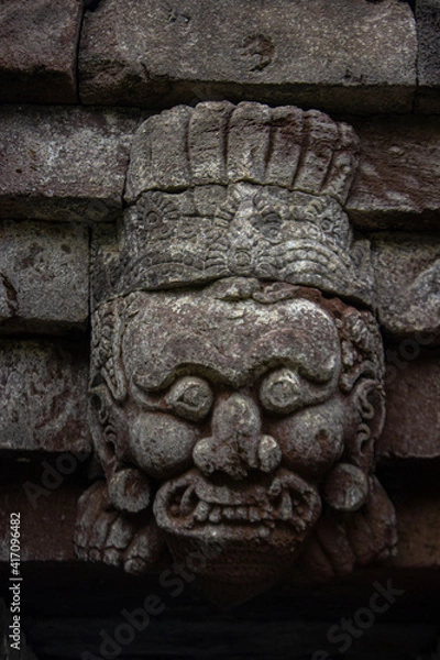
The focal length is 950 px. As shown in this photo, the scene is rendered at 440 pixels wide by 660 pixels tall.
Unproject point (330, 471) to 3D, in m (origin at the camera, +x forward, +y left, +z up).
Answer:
(2.10, -0.24, -0.31)

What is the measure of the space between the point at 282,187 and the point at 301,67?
1.27 ft

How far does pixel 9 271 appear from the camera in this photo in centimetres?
240

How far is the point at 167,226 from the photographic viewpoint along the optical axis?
2.22 m

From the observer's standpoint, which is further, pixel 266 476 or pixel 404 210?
pixel 404 210

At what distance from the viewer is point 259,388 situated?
80.1 inches

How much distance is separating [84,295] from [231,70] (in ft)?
2.24

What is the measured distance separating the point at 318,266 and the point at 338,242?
130 mm

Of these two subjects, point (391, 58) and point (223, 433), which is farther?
point (391, 58)

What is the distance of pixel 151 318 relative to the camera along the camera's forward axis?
2129 millimetres

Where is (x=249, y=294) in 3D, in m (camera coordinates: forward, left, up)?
(2.09, -0.06, 0.08)

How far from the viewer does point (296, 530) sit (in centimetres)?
201

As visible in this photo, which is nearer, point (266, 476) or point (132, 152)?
point (266, 476)

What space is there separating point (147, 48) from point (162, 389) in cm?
94

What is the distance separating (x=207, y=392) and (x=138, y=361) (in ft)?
0.60

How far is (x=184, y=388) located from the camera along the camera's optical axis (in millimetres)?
2025

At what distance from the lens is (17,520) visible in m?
2.40

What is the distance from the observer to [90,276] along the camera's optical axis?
94.7 inches

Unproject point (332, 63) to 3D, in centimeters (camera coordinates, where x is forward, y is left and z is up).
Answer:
(244, -29, 68)

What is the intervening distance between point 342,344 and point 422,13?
3.22 feet

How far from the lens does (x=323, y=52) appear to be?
2449 millimetres
